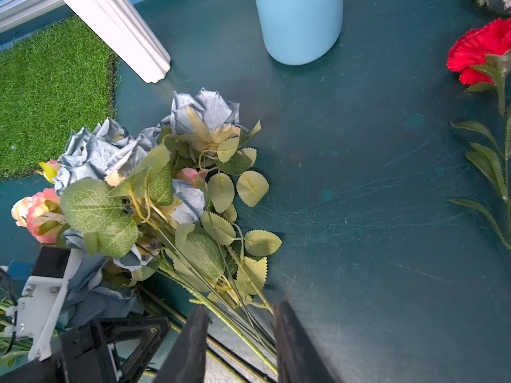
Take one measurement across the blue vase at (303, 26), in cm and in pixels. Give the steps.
Real span ≈ 9.8 cm
Endpoints: (261, 26), (341, 26)
Span in pixels = 341 - 261 = 80 px
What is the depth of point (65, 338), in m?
0.173
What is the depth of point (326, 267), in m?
0.246
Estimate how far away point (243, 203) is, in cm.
29.3
